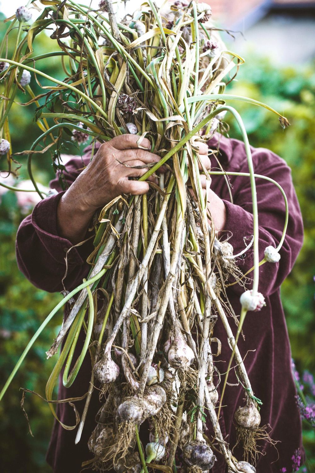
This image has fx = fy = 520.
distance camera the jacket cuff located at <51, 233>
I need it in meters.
It's about 0.641 meters away.
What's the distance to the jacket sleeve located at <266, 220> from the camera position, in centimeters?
The camera is 69.0 centimeters from the jacket sleeve located at <266, 220>.
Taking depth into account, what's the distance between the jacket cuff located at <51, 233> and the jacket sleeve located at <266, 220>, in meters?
Approximately 0.282 meters.
